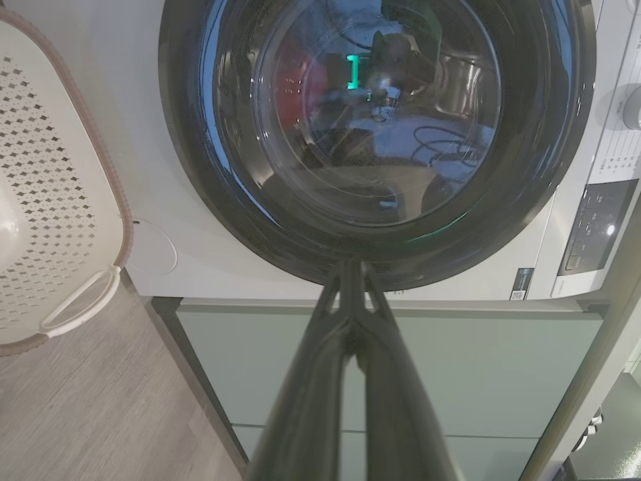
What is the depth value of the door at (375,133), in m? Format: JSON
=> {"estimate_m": 0.422}
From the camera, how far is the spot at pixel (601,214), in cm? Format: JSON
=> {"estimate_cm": 40.9}
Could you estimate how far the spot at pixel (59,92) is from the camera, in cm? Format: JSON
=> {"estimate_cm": 38.0}
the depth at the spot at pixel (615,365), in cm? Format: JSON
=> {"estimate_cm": 52.1}
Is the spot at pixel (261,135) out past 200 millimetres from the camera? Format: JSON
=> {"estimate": true}
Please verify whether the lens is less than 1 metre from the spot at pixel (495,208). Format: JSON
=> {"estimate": true}
